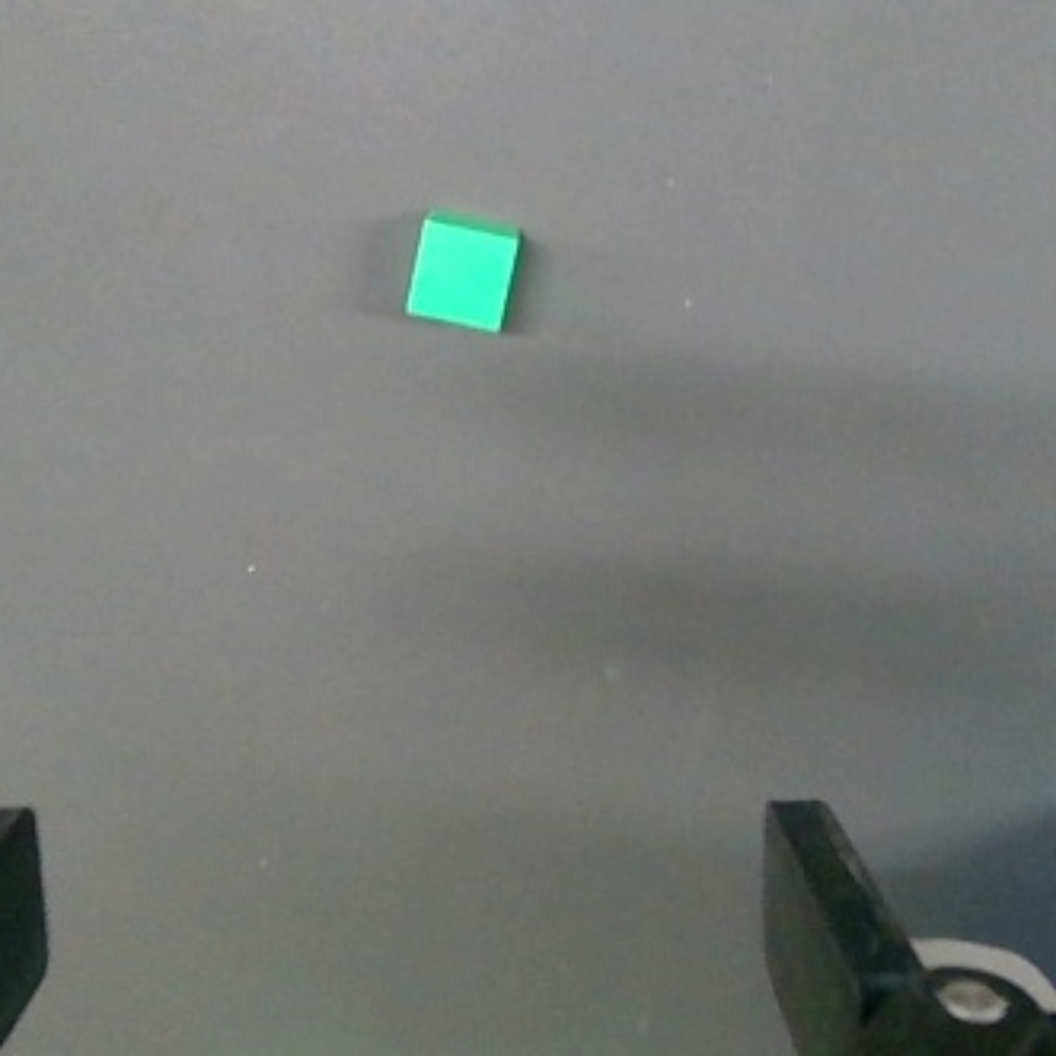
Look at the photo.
estimated width of the clean green block	4 centimetres.
